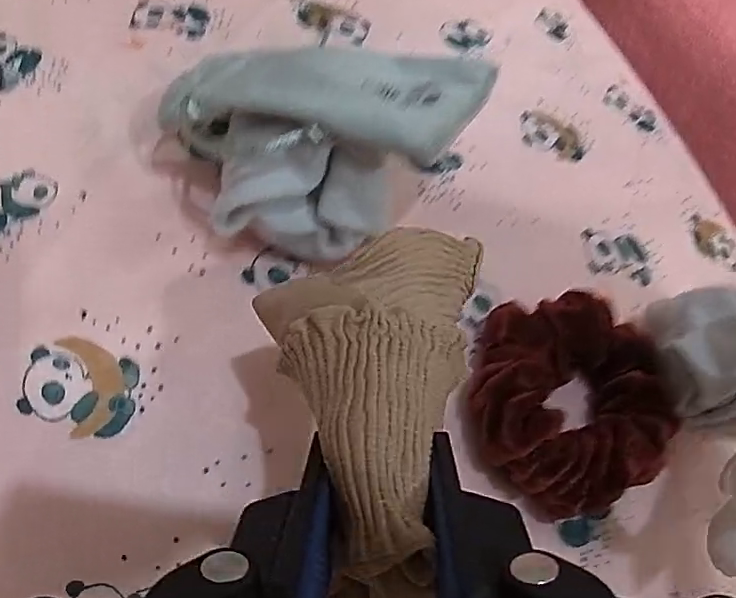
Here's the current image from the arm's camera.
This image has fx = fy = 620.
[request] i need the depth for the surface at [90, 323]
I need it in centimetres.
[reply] 16.9 centimeters
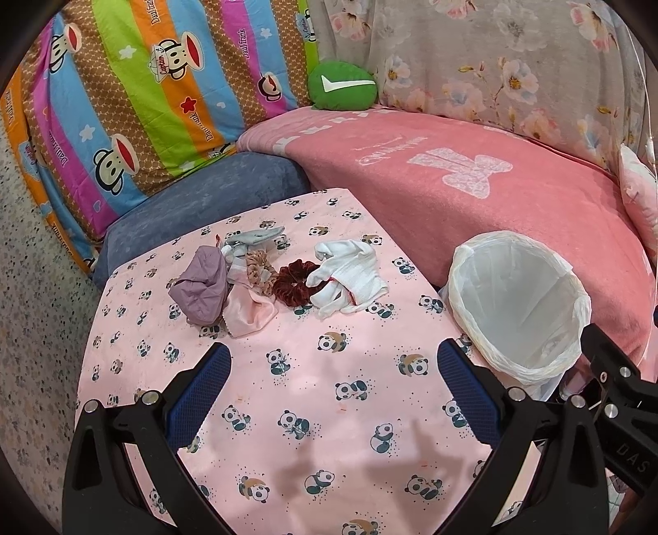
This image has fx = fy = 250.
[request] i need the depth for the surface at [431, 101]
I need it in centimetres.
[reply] 90.3 centimeters
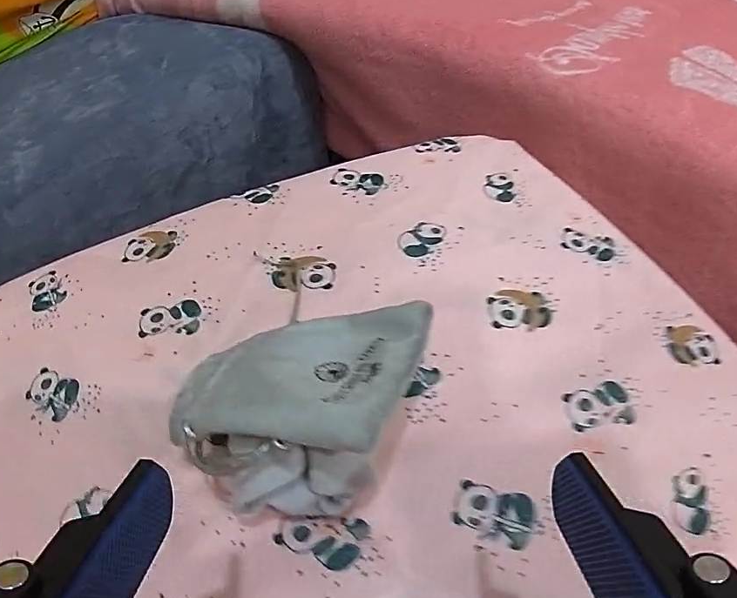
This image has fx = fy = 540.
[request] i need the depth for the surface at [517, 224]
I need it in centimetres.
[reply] 31.7 centimeters
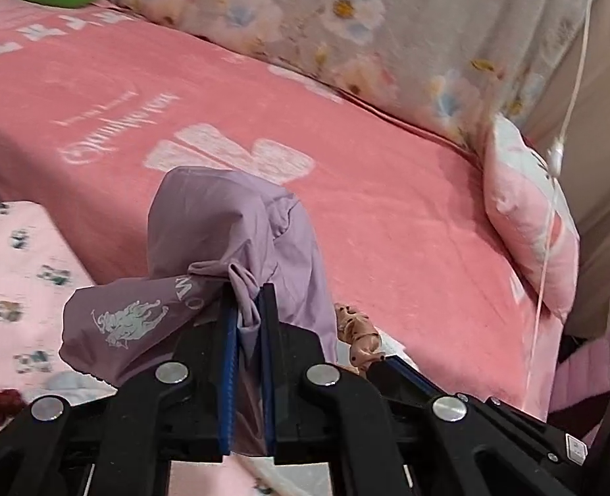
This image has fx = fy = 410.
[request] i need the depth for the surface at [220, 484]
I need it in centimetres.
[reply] 32.2 centimeters
